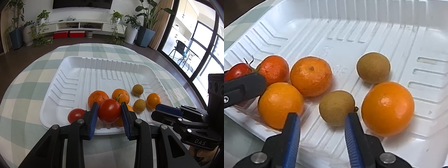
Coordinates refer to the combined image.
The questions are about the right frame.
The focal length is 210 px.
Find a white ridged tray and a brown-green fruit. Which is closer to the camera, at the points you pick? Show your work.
White ridged tray: at (440, 40), depth ≈ 18.9 cm
Brown-green fruit: at (337, 108), depth ≈ 15.1 cm
Comparison: 15.1 < 18.9
Closer to the camera: brown-green fruit
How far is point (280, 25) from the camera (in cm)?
31.9
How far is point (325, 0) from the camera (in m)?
0.281
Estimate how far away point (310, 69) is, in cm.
18.3
